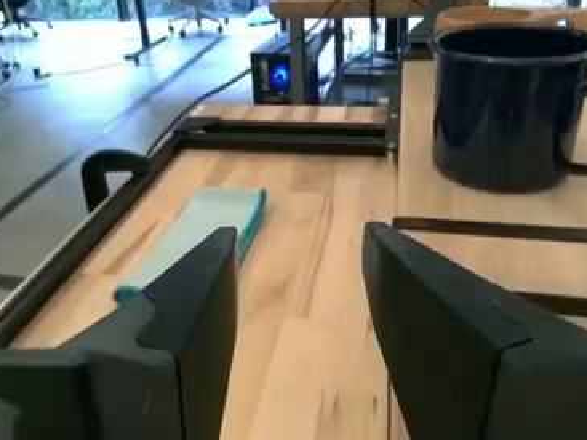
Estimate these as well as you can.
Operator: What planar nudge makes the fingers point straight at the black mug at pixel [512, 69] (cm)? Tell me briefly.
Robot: 14.0 cm to the right and 0.2 cm up.
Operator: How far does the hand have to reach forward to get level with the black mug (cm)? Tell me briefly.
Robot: About 20.0 cm.
